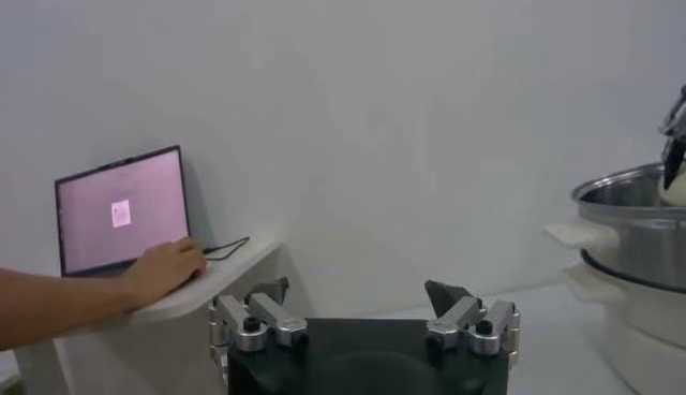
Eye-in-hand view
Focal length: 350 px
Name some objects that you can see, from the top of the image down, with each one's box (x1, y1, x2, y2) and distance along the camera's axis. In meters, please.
laptop: [55, 146, 191, 277]; 0.793 m
metal steamer pot: [546, 164, 686, 348]; 0.324 m
white electric cooker: [546, 220, 686, 395]; 0.344 m

